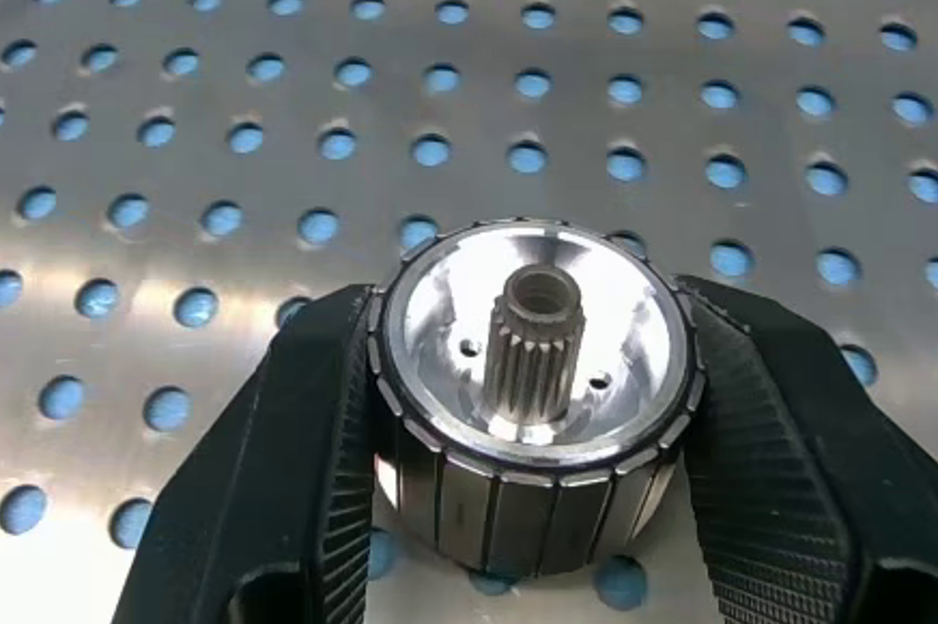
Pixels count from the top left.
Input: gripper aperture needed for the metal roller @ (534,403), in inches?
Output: Close to 1.3in.
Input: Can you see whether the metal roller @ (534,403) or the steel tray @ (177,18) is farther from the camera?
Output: The steel tray, I'd say.
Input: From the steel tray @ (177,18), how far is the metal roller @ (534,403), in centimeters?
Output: Around 12.7cm.
